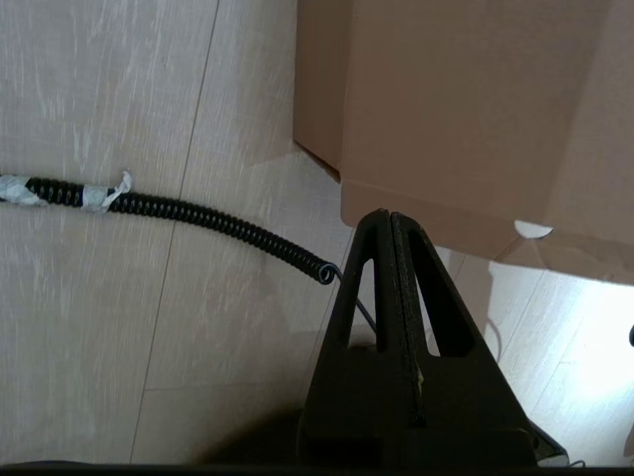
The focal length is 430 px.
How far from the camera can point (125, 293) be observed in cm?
47.8

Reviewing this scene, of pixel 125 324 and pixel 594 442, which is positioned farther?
pixel 594 442

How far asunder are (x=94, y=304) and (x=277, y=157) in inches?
9.79

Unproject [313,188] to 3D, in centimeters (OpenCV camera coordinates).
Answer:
(-0.3, -5.8, 50.8)

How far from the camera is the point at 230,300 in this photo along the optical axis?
52.5 cm

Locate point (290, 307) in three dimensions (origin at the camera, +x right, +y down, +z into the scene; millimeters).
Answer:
(-34, 90, 560)

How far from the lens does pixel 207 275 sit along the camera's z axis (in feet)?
1.648

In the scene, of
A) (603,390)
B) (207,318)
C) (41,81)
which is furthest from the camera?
(603,390)

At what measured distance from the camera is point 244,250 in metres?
0.507

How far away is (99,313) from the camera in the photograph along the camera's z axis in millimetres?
477

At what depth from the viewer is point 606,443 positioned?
44.61 inches

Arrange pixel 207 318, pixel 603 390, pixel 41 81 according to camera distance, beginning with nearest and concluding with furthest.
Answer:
pixel 41 81
pixel 207 318
pixel 603 390

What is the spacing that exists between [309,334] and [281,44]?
36.0 cm

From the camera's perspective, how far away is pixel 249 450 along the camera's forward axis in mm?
597

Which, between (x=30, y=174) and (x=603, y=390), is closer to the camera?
(x=30, y=174)

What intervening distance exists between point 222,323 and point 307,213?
170 mm

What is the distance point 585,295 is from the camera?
0.805m

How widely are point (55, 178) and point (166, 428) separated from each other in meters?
0.339

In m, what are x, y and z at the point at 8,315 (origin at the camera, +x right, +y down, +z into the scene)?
(-0.303, 0.077, 0.445)

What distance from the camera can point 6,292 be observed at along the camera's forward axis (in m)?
0.437

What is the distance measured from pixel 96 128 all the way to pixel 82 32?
0.080 m

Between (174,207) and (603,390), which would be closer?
(174,207)

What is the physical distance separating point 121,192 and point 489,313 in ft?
1.930
